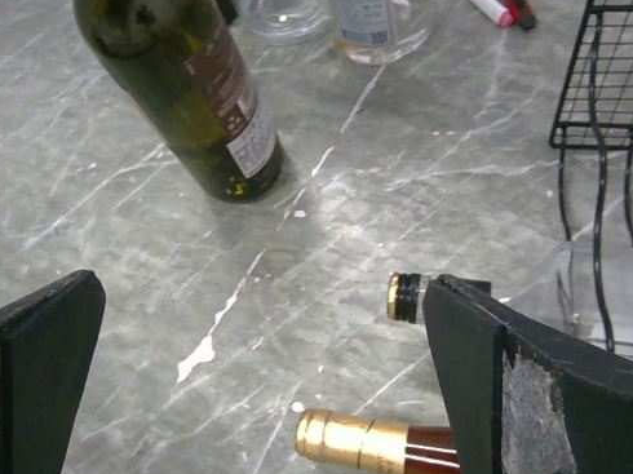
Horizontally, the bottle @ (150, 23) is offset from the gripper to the left.
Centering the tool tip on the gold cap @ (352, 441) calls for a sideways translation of 0.043m right.
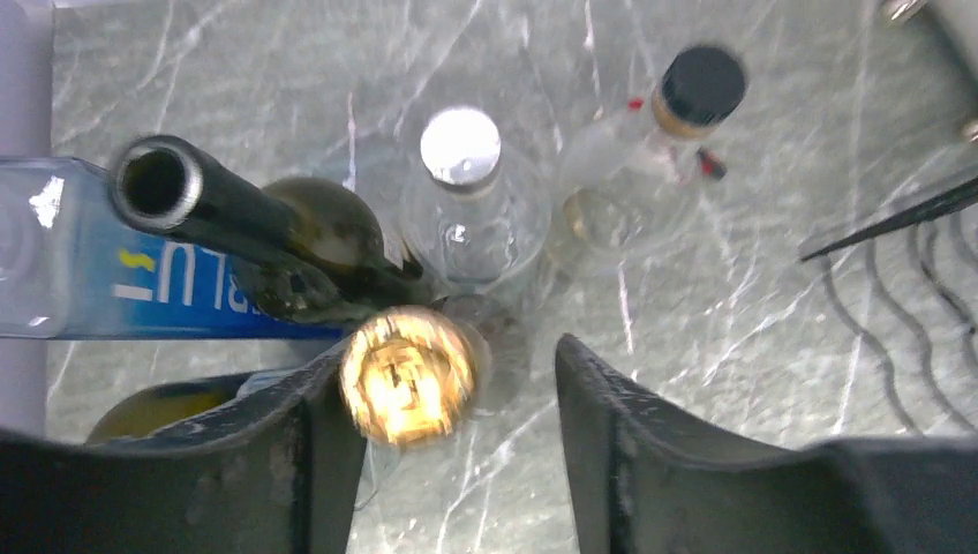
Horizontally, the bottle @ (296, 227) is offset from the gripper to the left.
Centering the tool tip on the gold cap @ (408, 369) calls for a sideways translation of 0.010m left.
